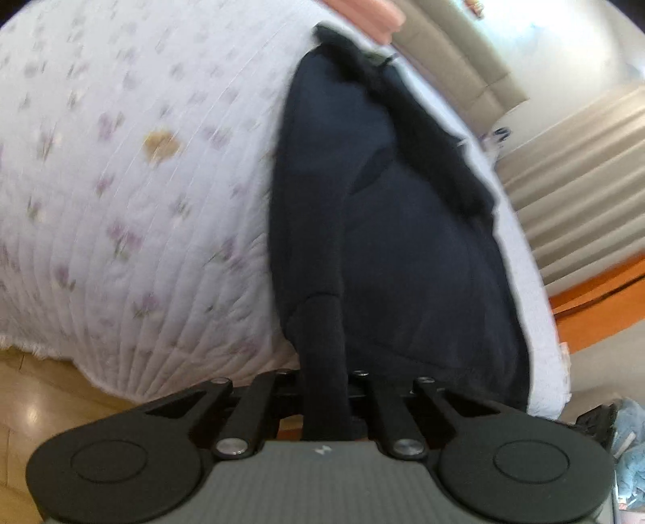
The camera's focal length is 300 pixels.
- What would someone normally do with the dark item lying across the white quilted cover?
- Wear it as clothing
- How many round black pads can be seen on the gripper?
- Two
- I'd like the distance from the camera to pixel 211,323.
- 14.8cm
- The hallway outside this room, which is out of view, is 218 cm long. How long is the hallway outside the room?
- 218 cm
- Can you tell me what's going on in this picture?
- A dark long-sleeved garment lies on a bed with a white floral quilted cover, with a black and grey gripper at the bottom of the view.
